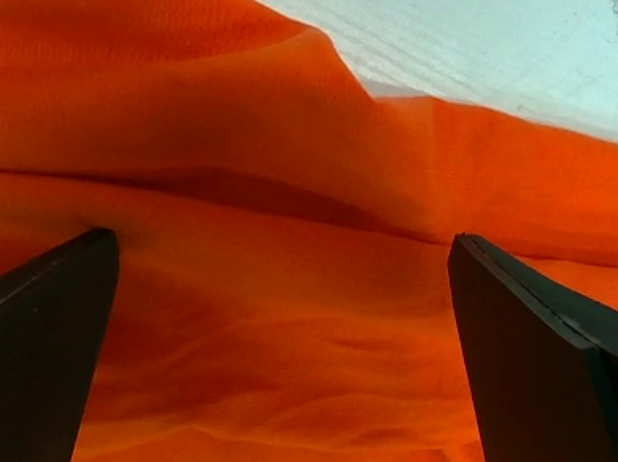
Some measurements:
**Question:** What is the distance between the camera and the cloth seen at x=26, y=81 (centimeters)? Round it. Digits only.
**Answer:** 13

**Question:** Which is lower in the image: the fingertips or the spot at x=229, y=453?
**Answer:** the spot at x=229, y=453

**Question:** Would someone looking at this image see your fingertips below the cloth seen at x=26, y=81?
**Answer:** yes

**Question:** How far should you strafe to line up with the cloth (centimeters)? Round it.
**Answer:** left 5

